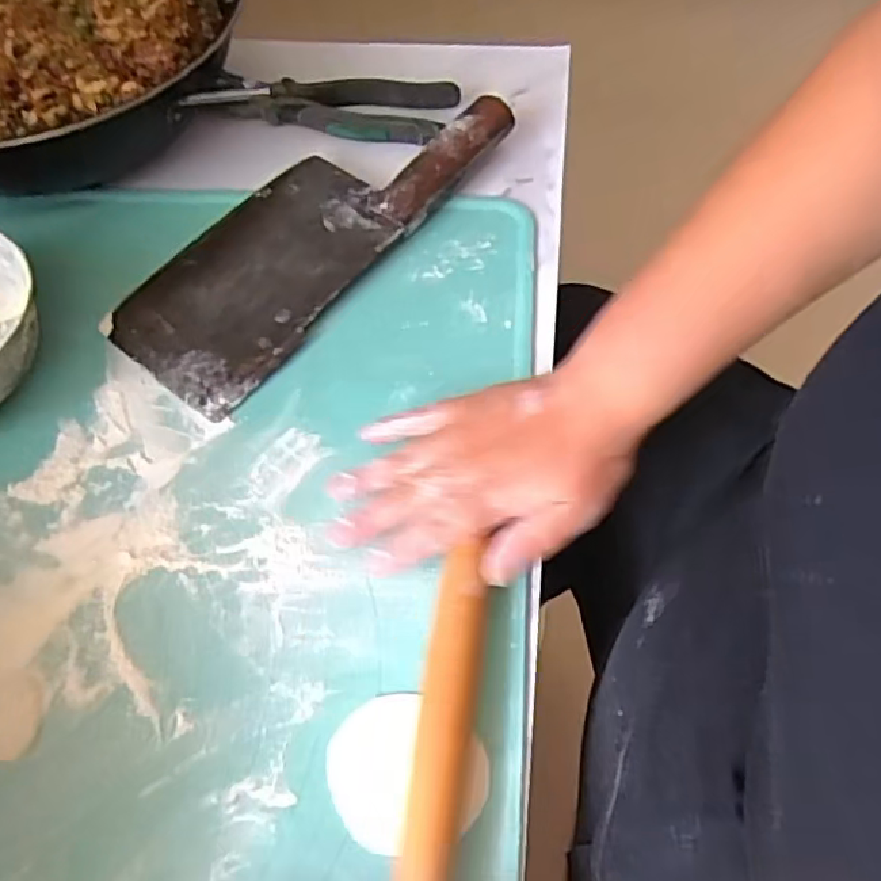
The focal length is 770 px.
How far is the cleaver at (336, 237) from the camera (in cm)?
50.4
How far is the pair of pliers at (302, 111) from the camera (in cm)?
57.8
